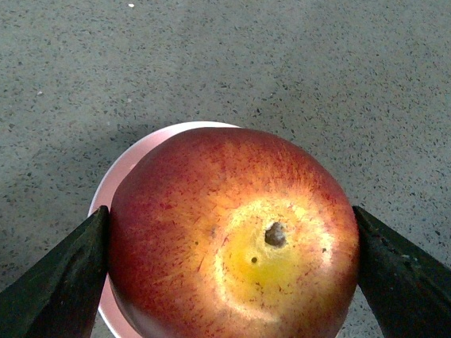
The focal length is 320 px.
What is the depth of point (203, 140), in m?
0.087
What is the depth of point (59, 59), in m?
0.225
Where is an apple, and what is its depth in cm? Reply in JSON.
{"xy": [234, 235], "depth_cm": 7.5}
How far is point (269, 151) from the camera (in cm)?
8.5
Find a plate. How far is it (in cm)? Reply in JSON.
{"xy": [125, 157], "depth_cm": 15.4}
